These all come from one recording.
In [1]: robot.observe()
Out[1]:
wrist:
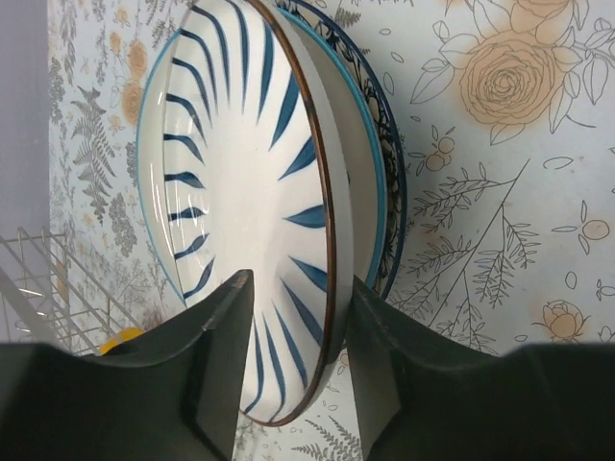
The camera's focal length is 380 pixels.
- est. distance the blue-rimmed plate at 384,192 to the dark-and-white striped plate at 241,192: 8 centimetres
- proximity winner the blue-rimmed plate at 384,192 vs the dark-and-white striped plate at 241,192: the blue-rimmed plate
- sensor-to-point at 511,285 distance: 19 centimetres
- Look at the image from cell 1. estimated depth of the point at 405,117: 20 centimetres
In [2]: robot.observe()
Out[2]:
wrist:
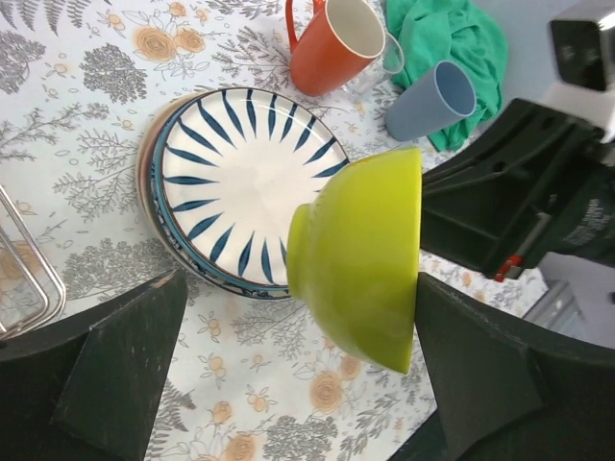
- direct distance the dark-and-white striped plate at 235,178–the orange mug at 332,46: 18 centimetres
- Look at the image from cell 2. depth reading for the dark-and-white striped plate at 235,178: 35 centimetres
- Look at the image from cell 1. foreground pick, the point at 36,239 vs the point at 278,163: the point at 278,163
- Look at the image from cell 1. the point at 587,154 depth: 16 centimetres
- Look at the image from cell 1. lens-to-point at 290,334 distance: 17 centimetres
